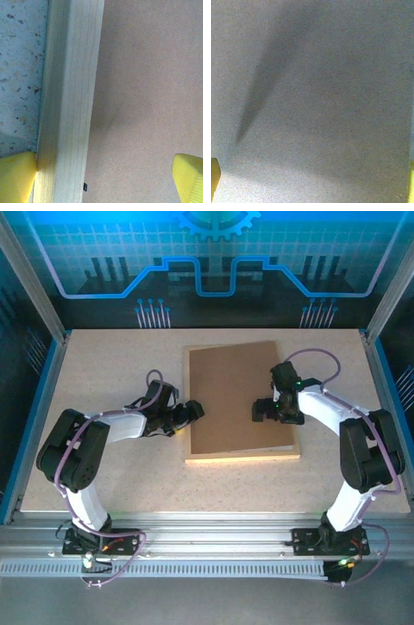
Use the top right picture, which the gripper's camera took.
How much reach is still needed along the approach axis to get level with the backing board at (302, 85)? 1.0 inches.
